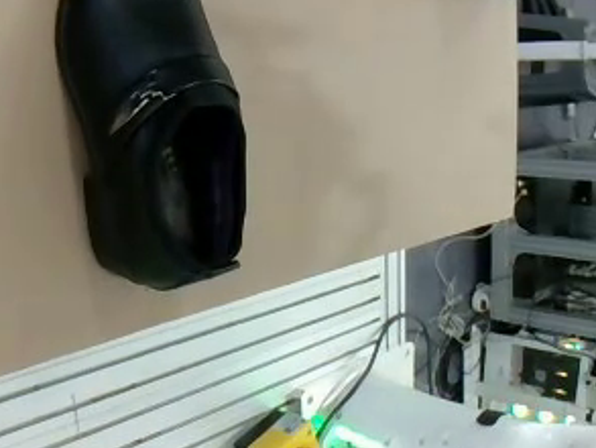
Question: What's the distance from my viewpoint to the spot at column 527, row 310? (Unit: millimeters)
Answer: 2755 mm

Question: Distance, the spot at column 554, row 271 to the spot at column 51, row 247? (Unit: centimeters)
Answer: 259.5 cm

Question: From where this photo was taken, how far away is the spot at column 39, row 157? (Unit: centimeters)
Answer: 45.6 cm

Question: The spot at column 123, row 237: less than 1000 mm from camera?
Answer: yes

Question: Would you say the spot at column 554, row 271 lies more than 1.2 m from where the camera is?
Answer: yes

